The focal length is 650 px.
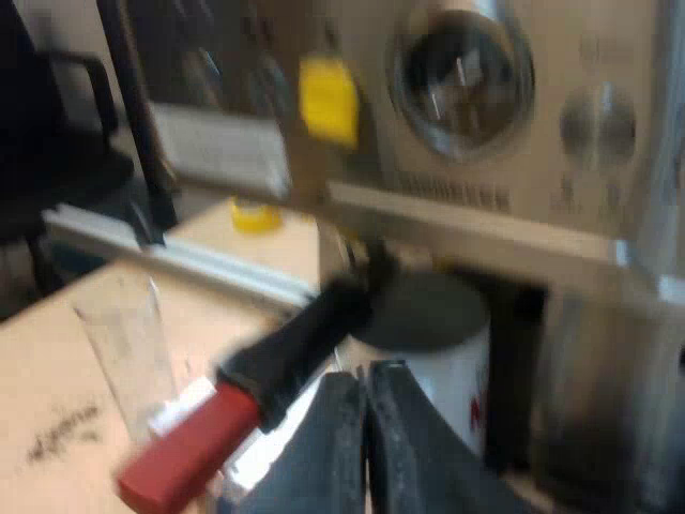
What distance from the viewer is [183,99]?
25.7 centimetres

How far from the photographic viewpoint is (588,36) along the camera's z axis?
0.555 feet

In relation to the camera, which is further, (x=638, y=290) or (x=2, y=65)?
(x=2, y=65)

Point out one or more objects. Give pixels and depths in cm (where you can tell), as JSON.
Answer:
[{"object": "glass", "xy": [130, 343]}, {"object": "machine", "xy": [599, 321], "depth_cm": 29.0}, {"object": "handle", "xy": [300, 337], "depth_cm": 25.7}, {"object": "mug", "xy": [444, 364], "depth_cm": 30.5}]

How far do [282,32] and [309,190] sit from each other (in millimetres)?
57

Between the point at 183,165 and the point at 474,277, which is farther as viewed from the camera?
the point at 474,277

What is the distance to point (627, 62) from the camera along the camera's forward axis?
0.547 ft

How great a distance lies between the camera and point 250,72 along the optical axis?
23.3cm

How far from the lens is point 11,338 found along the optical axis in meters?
0.616

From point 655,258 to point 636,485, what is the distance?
19.1 centimetres

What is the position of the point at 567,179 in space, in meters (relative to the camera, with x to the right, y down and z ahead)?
(0.062, -0.026, 0.190)

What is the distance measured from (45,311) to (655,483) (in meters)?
0.562

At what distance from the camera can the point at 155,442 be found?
0.687ft

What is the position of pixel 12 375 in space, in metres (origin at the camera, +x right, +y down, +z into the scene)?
(-0.293, 0.092, 0.568)

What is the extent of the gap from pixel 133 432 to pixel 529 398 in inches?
11.24

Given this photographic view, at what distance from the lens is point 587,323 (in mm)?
295

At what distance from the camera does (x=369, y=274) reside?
29.6cm

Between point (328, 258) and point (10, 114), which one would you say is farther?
point (10, 114)
